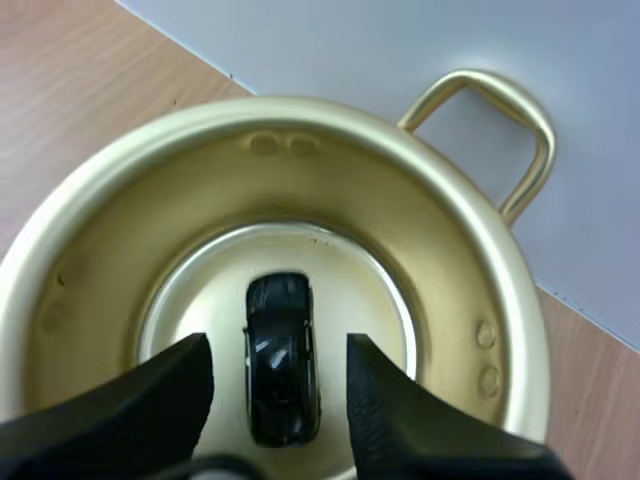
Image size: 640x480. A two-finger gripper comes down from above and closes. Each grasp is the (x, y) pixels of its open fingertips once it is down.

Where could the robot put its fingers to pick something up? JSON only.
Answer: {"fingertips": [[219, 369], [338, 353]]}

